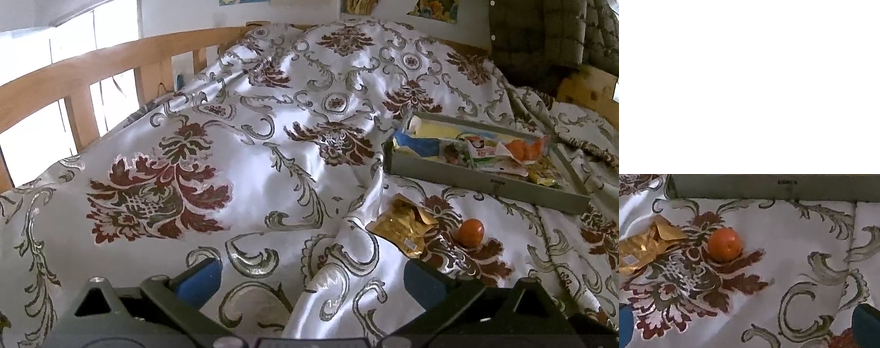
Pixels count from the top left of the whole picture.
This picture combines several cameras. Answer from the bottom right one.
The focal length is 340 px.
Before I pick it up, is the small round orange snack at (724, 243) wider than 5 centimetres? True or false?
false
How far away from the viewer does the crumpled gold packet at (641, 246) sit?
34.4 centimetres
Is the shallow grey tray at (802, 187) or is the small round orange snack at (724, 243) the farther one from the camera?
the shallow grey tray
